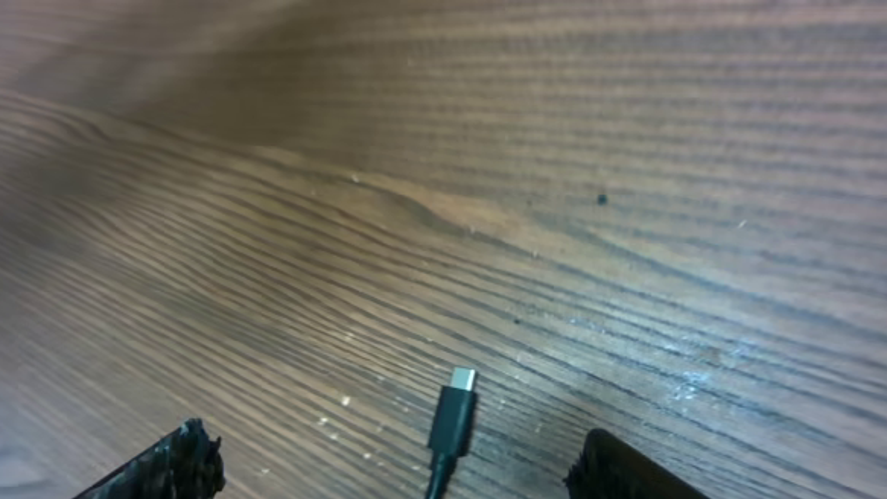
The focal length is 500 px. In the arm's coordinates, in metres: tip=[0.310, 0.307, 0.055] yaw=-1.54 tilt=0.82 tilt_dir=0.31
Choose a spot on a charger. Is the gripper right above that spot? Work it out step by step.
Charger: at (452, 411)
Going straight down, the gripper lands at: (464, 453)
Offset right in the image ≈ -0.003 m
Offset up in the image ≈ 0.012 m
Image right, in the arm's axes = (cos(yaw), sin(yaw)) = (cos(-1.54), sin(-1.54)) = (0.031, -1.000)
Image up, in the arm's axes = (-sin(yaw), cos(yaw)) = (1.000, 0.031)
Move = offset right × image right + offset up × image up = -0.003 × (0.031, -1.000) + 0.012 × (1.000, 0.031) = (0.012, 0.003) m
Target = tip + move = (0.310, 0.307) + (0.012, 0.003) = (0.322, 0.310) m
Distance to move = √(0.012² + 0.003²) = 0.012 m
Lined up (within 0.02 m)? 0.012 < 0.02, so yes
